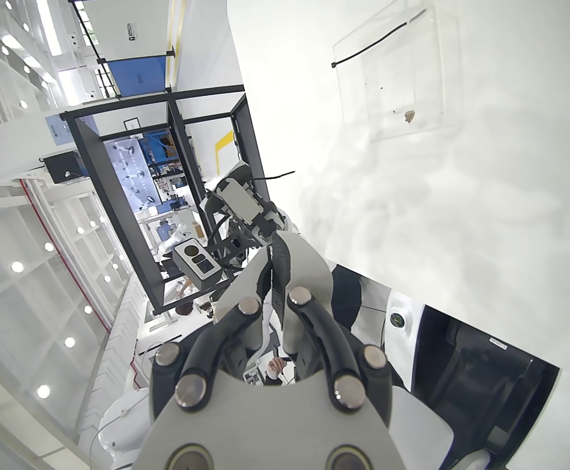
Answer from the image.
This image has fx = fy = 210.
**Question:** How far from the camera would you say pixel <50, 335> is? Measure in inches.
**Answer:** about 110.8 inches

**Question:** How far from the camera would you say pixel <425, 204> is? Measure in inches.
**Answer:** about 9.9 inches

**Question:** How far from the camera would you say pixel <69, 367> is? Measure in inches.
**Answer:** about 113.8 inches

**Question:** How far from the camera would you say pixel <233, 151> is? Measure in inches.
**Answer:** about 91.9 inches

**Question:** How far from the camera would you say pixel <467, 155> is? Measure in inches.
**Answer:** about 7.7 inches

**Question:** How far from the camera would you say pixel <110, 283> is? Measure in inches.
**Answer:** about 171.1 inches

